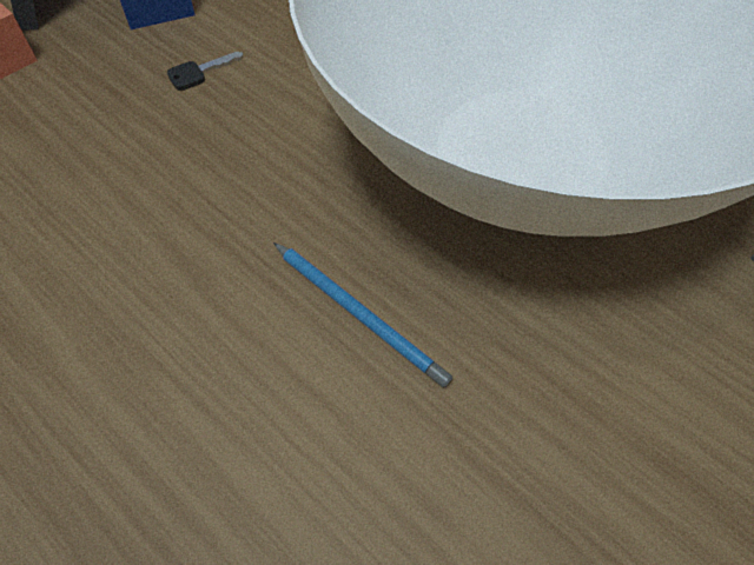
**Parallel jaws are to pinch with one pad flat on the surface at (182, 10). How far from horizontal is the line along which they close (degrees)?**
0°

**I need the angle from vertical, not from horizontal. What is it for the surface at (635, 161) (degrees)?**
48°

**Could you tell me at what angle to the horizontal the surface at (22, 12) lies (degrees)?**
90°

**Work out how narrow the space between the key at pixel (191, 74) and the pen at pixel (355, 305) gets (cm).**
13.8 cm

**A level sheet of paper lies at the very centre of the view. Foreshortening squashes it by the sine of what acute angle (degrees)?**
58°

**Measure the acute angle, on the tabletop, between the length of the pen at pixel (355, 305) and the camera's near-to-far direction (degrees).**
49°

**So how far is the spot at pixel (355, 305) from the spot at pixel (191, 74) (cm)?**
20.1 cm

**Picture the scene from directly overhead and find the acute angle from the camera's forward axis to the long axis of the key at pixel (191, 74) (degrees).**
57°

